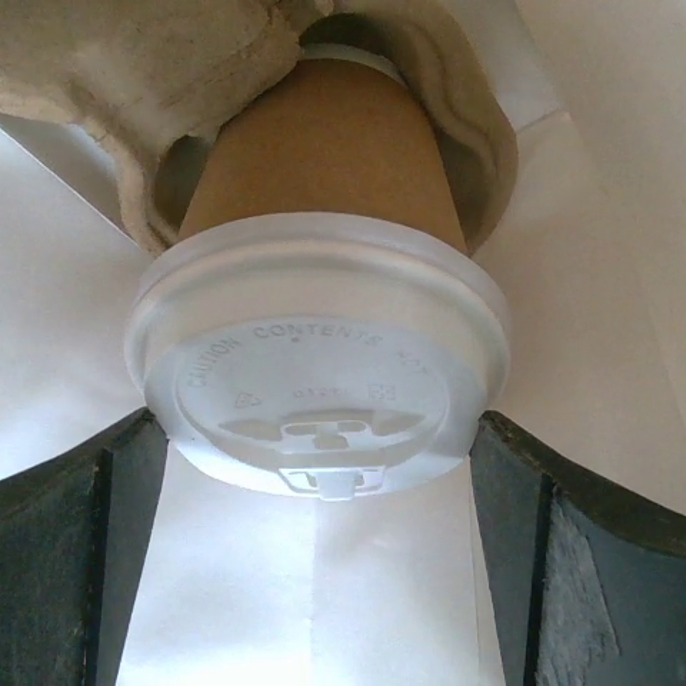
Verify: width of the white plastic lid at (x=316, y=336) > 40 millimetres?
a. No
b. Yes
b
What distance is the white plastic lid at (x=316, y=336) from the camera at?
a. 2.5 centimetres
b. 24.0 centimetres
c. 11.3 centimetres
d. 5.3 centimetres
c
